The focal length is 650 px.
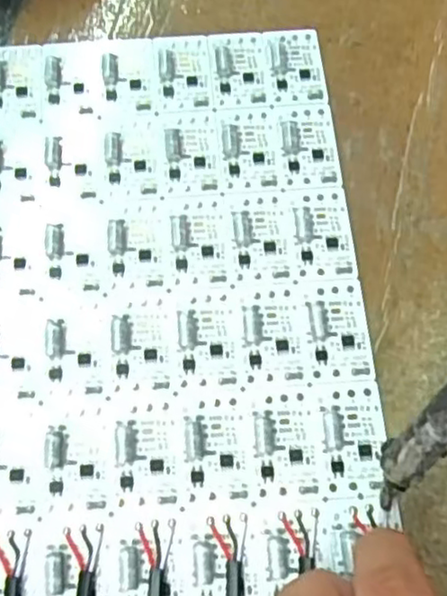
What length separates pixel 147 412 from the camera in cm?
25.3

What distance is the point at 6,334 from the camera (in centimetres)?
25.5

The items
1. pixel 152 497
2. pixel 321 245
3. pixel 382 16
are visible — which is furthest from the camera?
pixel 382 16

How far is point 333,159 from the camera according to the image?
28.1 centimetres

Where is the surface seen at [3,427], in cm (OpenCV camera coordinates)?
(-8.3, 4.8, 24.8)

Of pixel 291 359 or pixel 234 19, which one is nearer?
pixel 291 359

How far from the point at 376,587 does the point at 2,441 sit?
13.7cm

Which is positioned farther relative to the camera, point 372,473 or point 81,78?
point 81,78

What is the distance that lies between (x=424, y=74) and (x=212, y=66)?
9.6cm

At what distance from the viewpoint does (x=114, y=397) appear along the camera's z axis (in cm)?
25.3

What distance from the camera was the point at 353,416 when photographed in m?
0.26

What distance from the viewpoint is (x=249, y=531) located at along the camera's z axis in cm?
24.6

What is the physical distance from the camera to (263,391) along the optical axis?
257mm

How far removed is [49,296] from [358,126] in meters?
0.15

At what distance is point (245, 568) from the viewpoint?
0.24 m

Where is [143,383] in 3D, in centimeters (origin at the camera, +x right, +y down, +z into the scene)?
(-3.1, 3.2, 25.5)

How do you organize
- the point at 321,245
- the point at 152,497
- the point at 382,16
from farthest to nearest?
the point at 382,16
the point at 321,245
the point at 152,497

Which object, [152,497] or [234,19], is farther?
[234,19]

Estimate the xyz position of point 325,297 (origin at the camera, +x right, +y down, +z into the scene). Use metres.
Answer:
(0.040, -0.001, 0.268)

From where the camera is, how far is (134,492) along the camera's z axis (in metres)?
0.25

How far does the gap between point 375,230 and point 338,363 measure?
5.9 centimetres

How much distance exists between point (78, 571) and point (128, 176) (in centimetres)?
15.1

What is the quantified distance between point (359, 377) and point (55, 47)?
0.20 m
